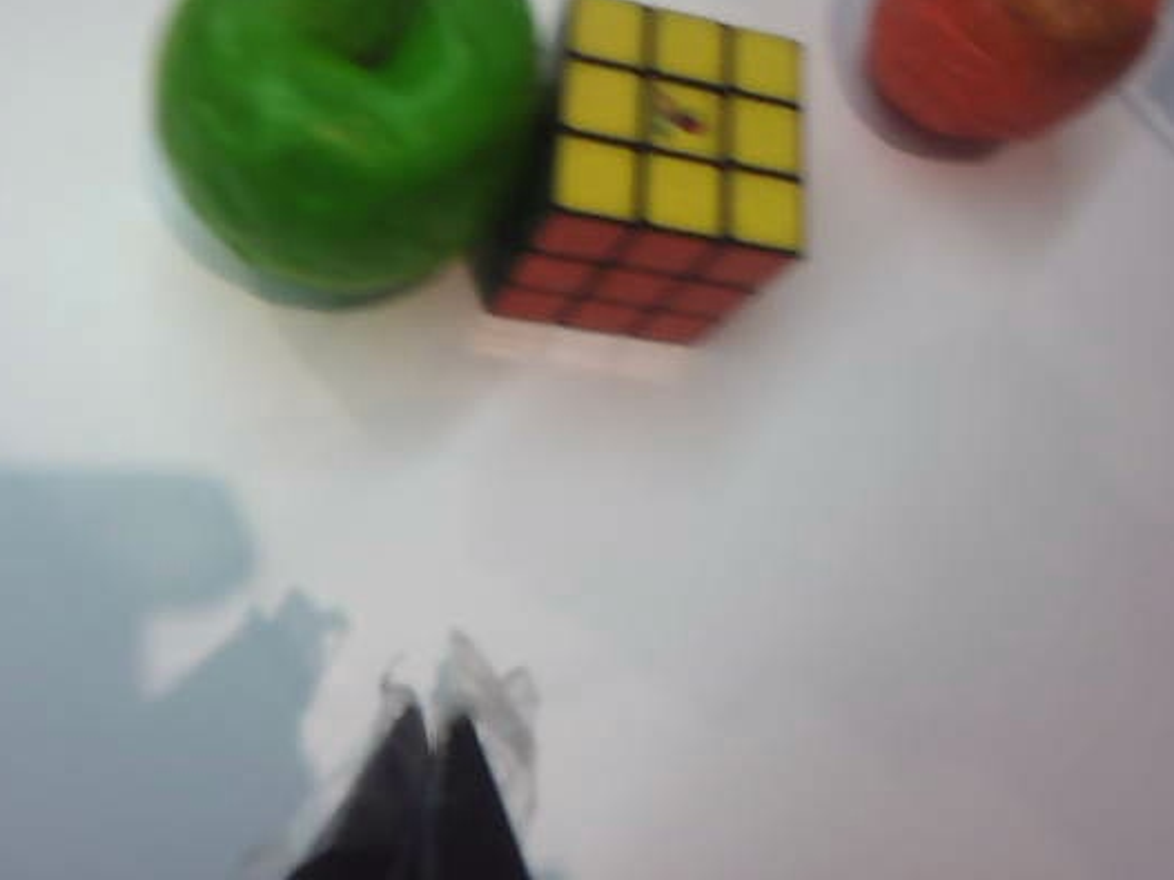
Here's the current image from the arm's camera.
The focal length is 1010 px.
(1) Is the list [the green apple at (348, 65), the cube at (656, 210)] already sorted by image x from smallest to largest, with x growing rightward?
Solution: yes
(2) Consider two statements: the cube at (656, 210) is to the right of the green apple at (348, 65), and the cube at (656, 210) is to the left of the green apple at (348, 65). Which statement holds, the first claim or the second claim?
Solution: the first claim
